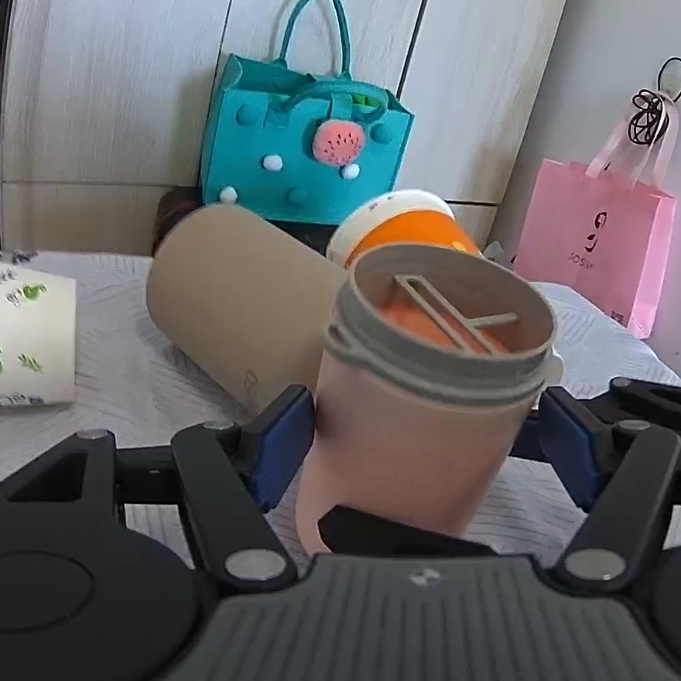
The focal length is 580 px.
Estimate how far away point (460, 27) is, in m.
1.045
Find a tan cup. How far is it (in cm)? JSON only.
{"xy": [236, 311], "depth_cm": 22.4}
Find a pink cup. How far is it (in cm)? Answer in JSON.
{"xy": [406, 443], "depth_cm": 13.5}
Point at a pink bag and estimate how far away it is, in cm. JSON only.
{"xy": [600, 249], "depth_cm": 98.2}
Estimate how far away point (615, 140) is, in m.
0.989
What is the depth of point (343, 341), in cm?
13.8
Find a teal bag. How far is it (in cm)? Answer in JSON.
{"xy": [306, 156], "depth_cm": 80.0}
